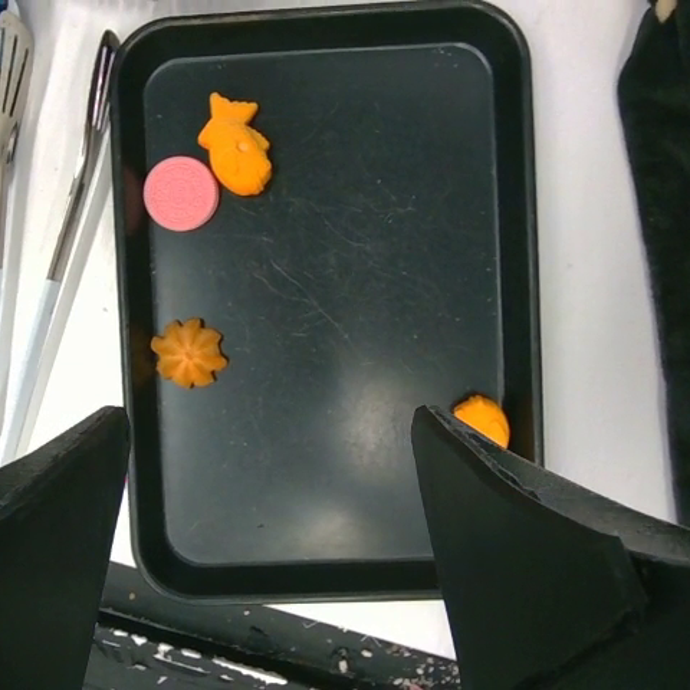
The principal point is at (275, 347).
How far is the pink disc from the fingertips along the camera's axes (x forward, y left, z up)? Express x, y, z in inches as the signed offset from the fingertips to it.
8.8, 2.2, 4.5

